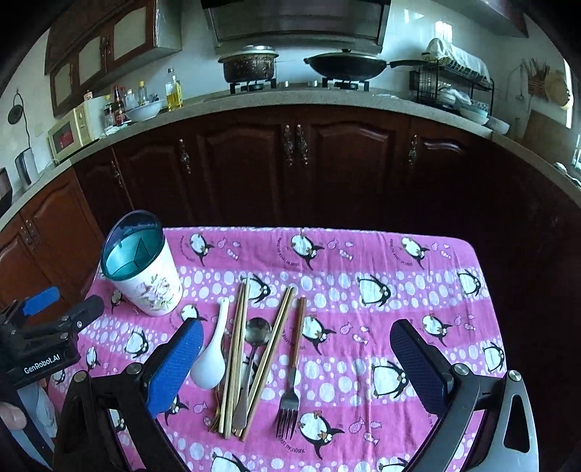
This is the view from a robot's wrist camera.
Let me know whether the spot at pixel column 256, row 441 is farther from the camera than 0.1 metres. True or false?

true

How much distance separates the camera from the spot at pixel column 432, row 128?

Estimated at 0.58 metres.

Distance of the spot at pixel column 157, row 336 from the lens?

The camera is 0.30 metres from the spot at pixel column 157, row 336.

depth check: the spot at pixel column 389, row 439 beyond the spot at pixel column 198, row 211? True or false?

false

